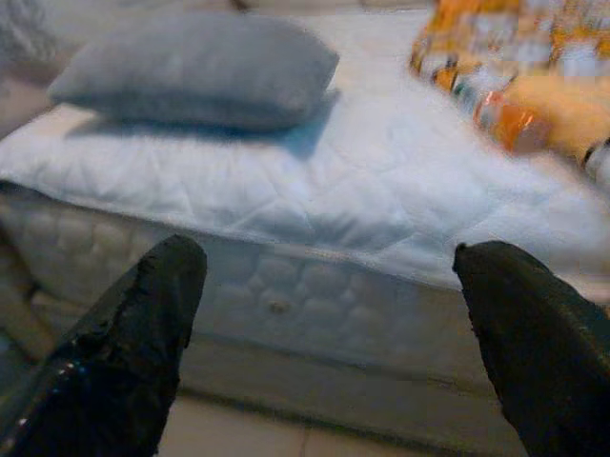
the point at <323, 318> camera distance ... 56.0 centimetres
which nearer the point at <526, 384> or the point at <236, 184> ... the point at <526, 384>
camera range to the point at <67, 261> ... 64.9 centimetres
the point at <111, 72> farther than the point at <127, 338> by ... 47.4 centimetres
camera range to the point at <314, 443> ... 78.4 centimetres
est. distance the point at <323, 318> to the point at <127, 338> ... 51.3 centimetres
